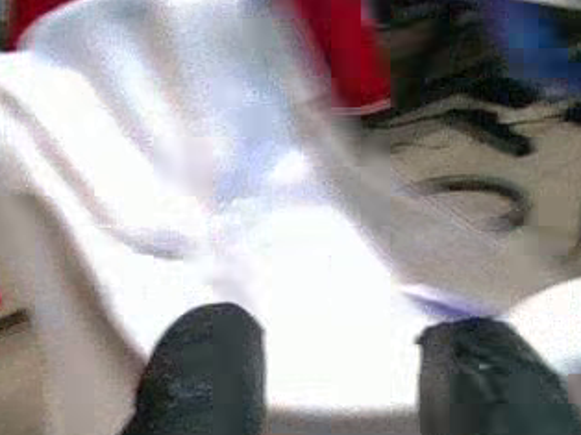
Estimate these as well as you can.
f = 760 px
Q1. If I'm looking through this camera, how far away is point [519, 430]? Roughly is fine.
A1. 3 in

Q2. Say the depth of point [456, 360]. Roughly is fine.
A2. 3 in

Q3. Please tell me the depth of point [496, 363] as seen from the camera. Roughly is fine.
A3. 3 in

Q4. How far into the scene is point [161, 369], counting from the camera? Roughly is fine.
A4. 3 in

